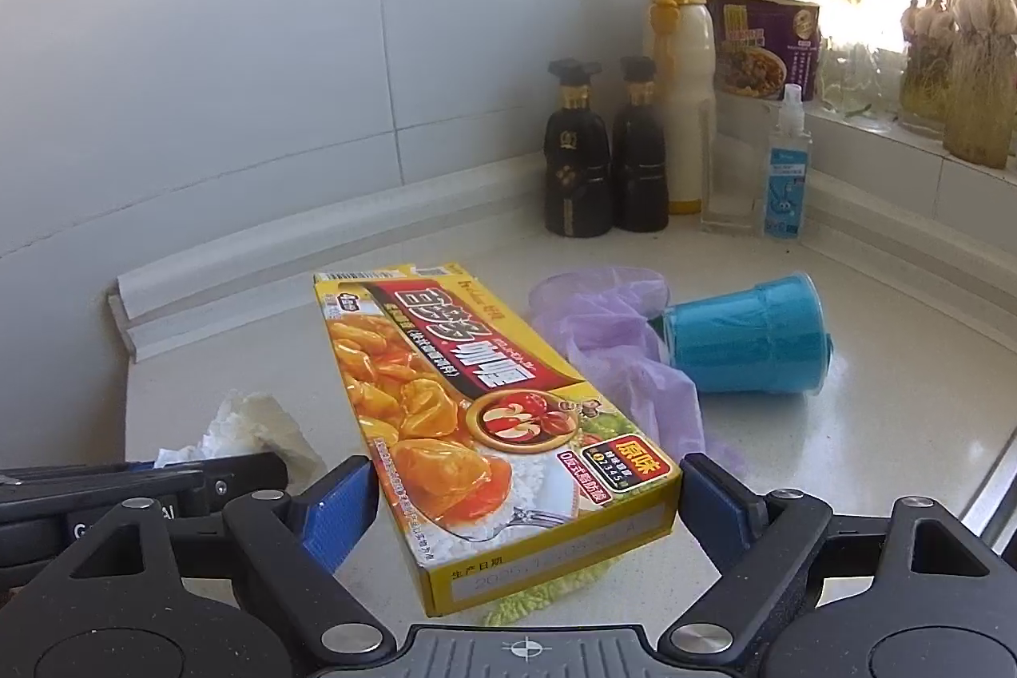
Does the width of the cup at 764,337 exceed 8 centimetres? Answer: no
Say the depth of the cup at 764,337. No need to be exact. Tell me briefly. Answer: The range from the camera to the cup at 764,337 is 11 inches.
